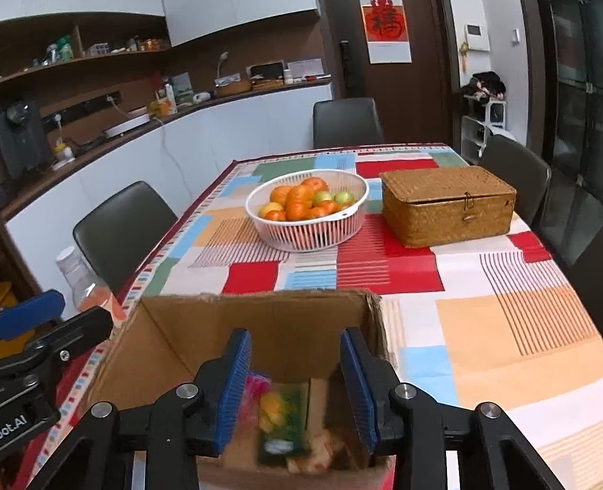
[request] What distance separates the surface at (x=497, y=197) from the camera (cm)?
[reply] Its depth is about 46.0cm.
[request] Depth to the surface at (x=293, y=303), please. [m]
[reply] About 0.252m from the camera.
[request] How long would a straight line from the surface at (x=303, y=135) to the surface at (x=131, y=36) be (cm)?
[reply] approx 151.9cm
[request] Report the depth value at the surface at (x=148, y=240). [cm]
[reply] That's 88.9cm.
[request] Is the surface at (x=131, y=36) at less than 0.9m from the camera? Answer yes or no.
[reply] no
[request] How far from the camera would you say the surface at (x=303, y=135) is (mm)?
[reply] Estimated at 1899mm.
